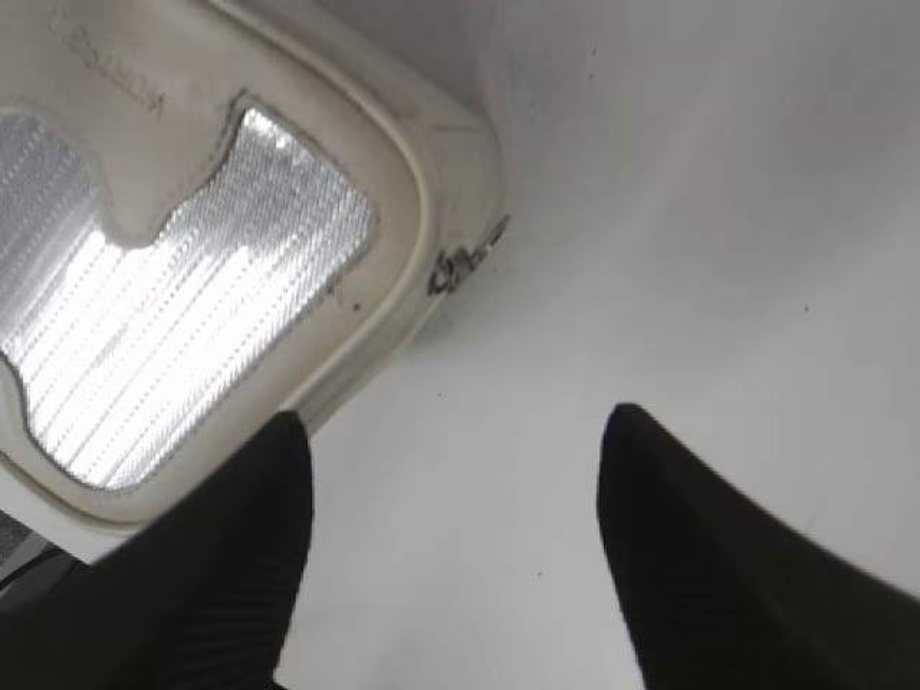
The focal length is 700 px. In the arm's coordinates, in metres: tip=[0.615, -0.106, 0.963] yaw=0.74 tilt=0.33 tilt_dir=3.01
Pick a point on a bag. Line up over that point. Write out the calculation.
Bag: pixel (174, 288)
Spot straight below the gripper: (539, 307)
Offset right in the image ≈ -0.080 m
Offset up in the image ≈ 0.023 m
Image right, in the arm's axes = (cos(yaw), sin(yaw)) = (cos(0.74), sin(0.74)) = (0.738, 0.674)
Image up, in the arm's axes = (-sin(yaw), cos(yaw)) = (-0.674, 0.738)
Move = offset right * image right + offset up * image up = -0.080 * (0.738, 0.674) + 0.023 * (-0.674, 0.738) = (-0.075, -0.037) m
New position = tip + move = (0.615, -0.106) + (-0.075, -0.037) = (0.540, -0.143) m
Distance to move = sqrt((-0.075)^2 + (-0.037)^2) = 0.084 m
Lined up before moving (within 0.02 m)? 0.084 >= 0.02, so no
